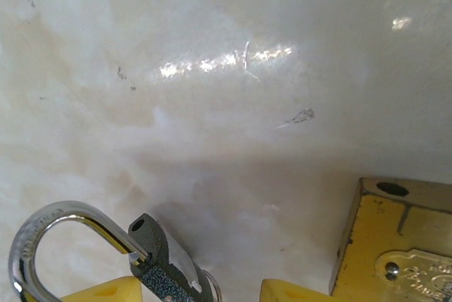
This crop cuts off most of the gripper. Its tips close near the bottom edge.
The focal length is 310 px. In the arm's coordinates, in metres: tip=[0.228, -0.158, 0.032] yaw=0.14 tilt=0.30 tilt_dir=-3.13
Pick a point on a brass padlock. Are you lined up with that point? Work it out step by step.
Brass padlock: at (398, 242)
Where the gripper would land: (200, 293)
Gap right in the image ≈ 0.049 m
Gap up in the image ≈ 0.025 m
Image right, in the arm's axes = (cos(yaw), sin(yaw)) = (cos(0.14), sin(0.14)) = (0.990, 0.140)
Image up, in the arm's axes = (-sin(yaw), cos(yaw)) = (-0.140, 0.990)
Move = gap right × image right + gap up × image up = 0.049 × (0.990, 0.140) + 0.025 × (-0.140, 0.990) = (0.045, 0.032) m
New position = tip + move = (0.228, -0.158) + (0.045, 0.032) = (0.273, -0.126) m
Distance to move = √(0.045² + 0.032²) = 0.055 m
Lined up (within 0.02 m)? 0.055 ≥ 0.02, so no
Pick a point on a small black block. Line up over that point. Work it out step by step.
Small black block: at (172, 292)
Where the gripper would land: (200, 293)
Gap right in the image ≈ -0.008 m
Gap up in the image ≈ 0.002 m
Image right, in the arm's axes = (cos(yaw), sin(yaw)) = (cos(0.14), sin(0.14)) = (0.990, 0.140)
Image up, in the arm's axes = (-sin(yaw), cos(yaw)) = (-0.140, 0.990)
Move = gap right × image right + gap up × image up = -0.008 × (0.990, 0.140) + 0.002 × (-0.140, 0.990) = (-0.008, 0.001) m
New position = tip + move = (0.228, -0.158) + (-0.008, 0.001) = (0.220, -0.157) m
Distance to move = √((-0.008)² + 0.001²) = 0.008 m
Lined up already (within 0.02 m)? 0.008 < 0.02, so yes
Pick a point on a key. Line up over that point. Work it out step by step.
Key: at (187, 262)
Where the gripper would land: (200, 293)
Gap right in the image ≈ -0.008 m
Gap up in the image ≈ 0.000 m
Image right, in the arm's axes = (cos(yaw), sin(yaw)) = (cos(0.14), sin(0.14)) = (0.990, 0.140)
Image up, in the arm's axes = (-sin(yaw), cos(yaw)) = (-0.140, 0.990)
Move = gap right × image right + gap up × image up = -0.008 × (0.990, 0.140) + 0.000 × (-0.140, 0.990) = (-0.008, -0.001) m
New position = tip + move = (0.228, -0.158) + (-0.008, -0.001) = (0.220, -0.159) m
Distance to move = √((-0.008)² + (-0.001)²) = 0.008 m
Lined up already (within 0.02 m)? 0.008 < 0.02, so yes
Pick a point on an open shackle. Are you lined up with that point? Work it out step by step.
Open shackle: at (32, 249)
Where the gripper would land: (200, 293)
Gap right in the image ≈ -0.027 m
Gap up in the image ≈ 0.031 m
Image right, in the arm's axes = (cos(yaw), sin(yaw)) = (cos(0.14), sin(0.14)) = (0.990, 0.140)
Image up, in the arm's axes = (-sin(yaw), cos(yaw)) = (-0.140, 0.990)
Move = gap right × image right + gap up × image up = -0.027 × (0.990, 0.140) + 0.031 × (-0.140, 0.990) = (-0.031, 0.027) m
New position = tip + move = (0.228, -0.158) + (-0.031, 0.027) = (0.197, -0.131) m
Distance to move = √((-0.031)² + 0.027²) = 0.041 m
Lined up (within 0.02 m)? 0.041 ≥ 0.02, so no
